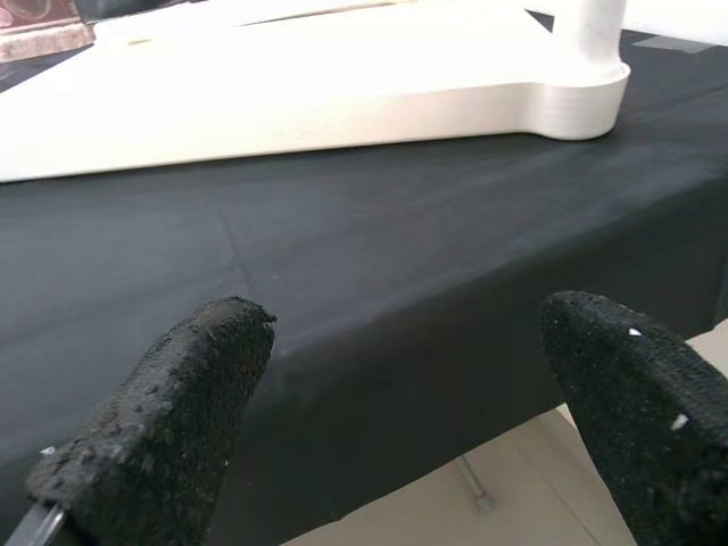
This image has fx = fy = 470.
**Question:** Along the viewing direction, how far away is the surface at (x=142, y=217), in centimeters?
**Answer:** approximately 28.6 centimeters

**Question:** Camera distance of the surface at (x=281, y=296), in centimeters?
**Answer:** approximately 21.2 centimeters

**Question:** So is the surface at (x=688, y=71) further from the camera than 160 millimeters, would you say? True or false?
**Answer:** true

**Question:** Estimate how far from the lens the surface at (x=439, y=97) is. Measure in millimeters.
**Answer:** approximately 293 millimeters

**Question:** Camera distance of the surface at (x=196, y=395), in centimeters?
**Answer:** approximately 6.9 centimeters

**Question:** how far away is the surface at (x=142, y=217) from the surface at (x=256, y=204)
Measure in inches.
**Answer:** approximately 2.8 inches

